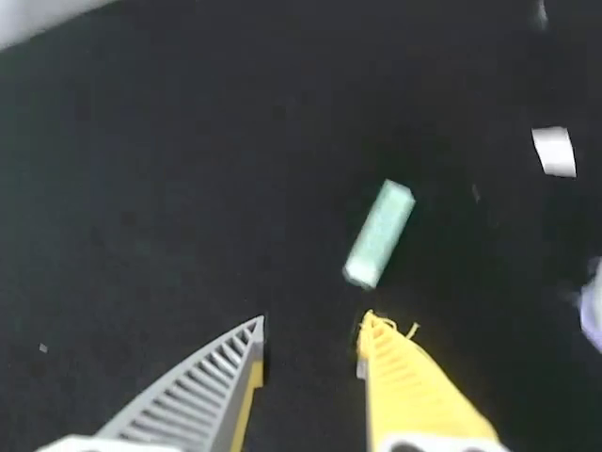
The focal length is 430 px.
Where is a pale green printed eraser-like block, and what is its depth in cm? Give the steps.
Pixel: (377, 239)
Edge pixels: (356, 283), (402, 186)
Size in pixels = sqrt((402 - 356)^2 + (283 - 186)^2) = 107 px
Physical size: about 6.3 cm
Depth = focal length * physical size / size in pixels = 430 * 6.3 / 107 = 25.3 cm
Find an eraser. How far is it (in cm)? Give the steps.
Pixel: (552, 140)
Edge pixels: (550, 127), (557, 175)
Size in pixels = sqrt((557 - 550)^2 + (175 - 127)^2) = 49 px
Physical size: about 2.9 cm
Depth = focal length * physical size / size in pixels = 430 * 2.9 / 49 = 25.4 cm
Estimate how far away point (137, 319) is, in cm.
24.4
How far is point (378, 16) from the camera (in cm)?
27.0
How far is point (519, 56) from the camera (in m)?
0.26
